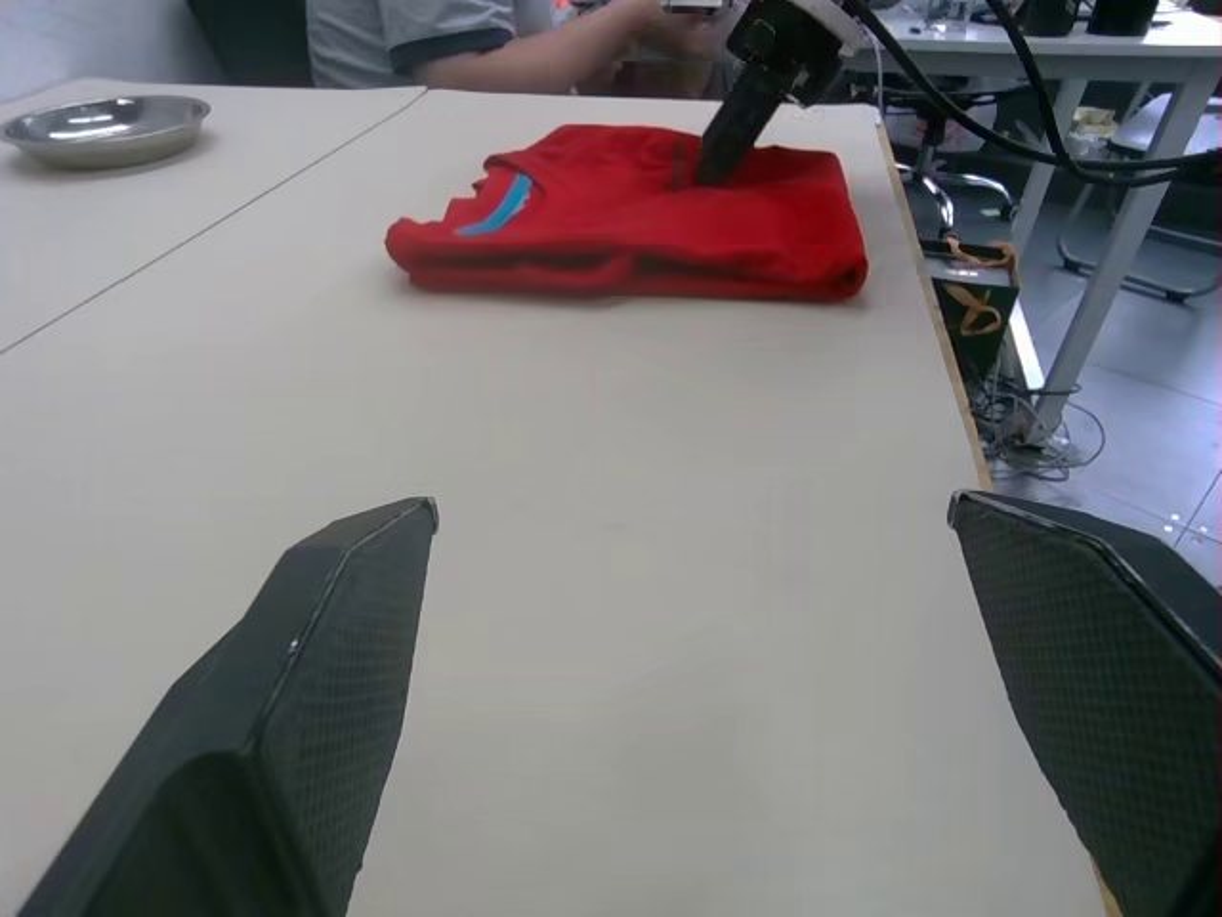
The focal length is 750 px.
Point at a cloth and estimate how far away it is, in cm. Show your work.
Location: (596, 211)
Opposite edges: (450, 207), (855, 216)
Apparent span = √((855 − 450)² + (216 − 207)²) = 405 px
Physical span ≈ 22.1 cm
Distance = focal length × physical span ÷ apparent span = 750 × 22.1 ÷ 405 = 40.9 cm
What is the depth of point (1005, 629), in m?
0.088
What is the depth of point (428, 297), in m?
0.359
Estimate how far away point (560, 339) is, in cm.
32.2
